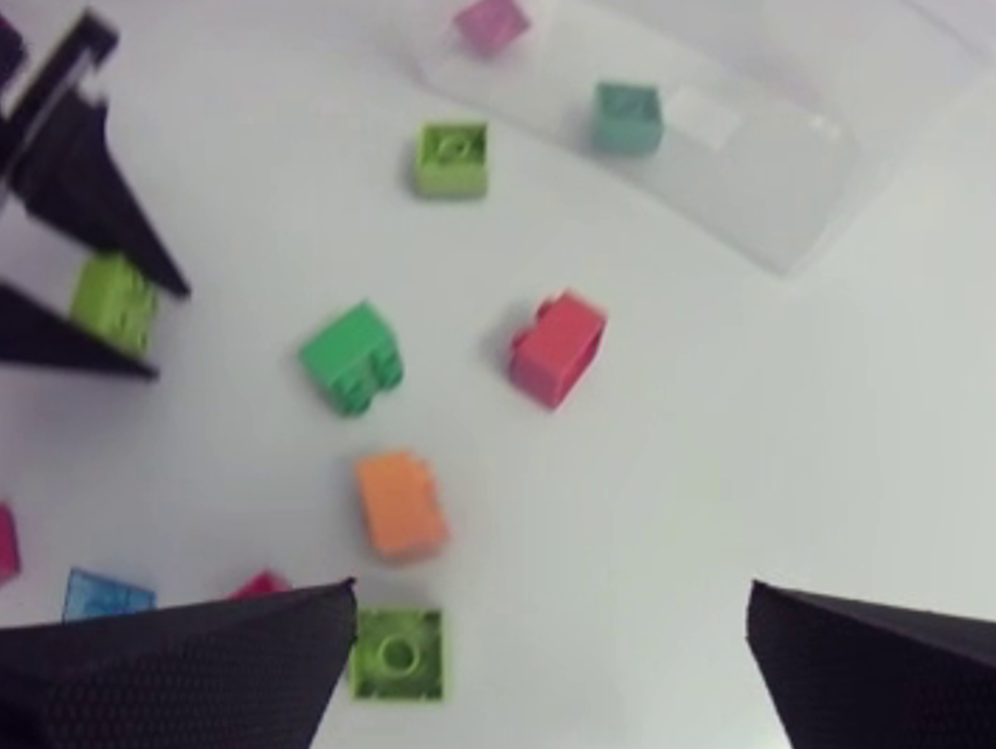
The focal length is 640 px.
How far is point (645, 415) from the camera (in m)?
0.252
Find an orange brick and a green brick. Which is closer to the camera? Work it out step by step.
Orange brick: pixel (406, 525), depth ≈ 19.8 cm
Green brick: pixel (451, 147), depth ≈ 26.9 cm
Depths: 19.8 < 26.9
Closer to the camera: orange brick
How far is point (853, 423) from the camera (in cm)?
26.0
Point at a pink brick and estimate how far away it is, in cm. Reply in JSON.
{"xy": [493, 21], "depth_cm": 21.8}
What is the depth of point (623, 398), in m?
0.254
